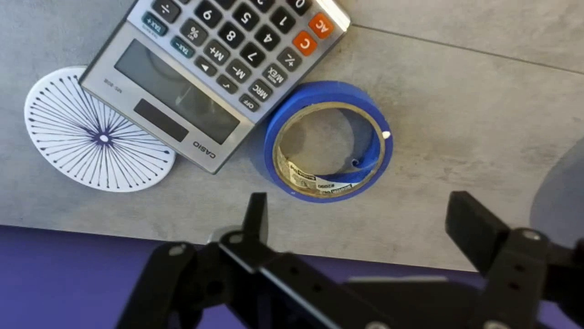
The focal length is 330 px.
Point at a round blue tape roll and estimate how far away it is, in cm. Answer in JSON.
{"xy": [333, 94], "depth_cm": 21.6}
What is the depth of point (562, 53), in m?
0.23
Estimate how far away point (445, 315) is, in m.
0.08
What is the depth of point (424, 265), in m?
0.36
